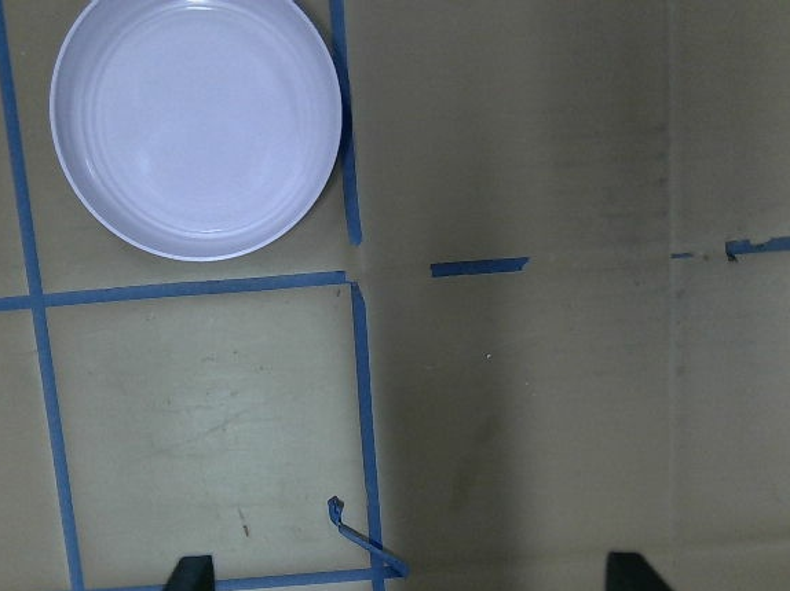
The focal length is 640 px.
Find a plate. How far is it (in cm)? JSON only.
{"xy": [197, 109], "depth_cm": 45.3}
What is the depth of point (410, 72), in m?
0.46
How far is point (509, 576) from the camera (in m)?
0.52
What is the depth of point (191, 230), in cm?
46.4
